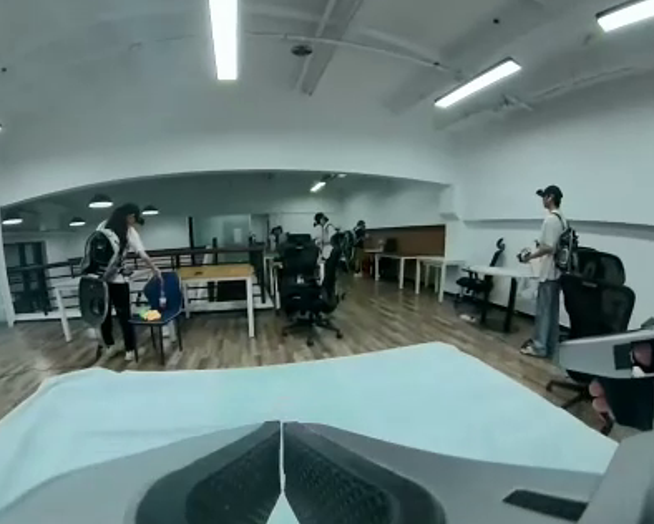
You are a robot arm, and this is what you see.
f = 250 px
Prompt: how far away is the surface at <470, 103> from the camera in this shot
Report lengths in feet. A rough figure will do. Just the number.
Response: 11

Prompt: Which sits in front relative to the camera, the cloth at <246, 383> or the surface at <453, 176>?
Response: cloth at <246, 383>

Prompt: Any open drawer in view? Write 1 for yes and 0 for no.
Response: 0

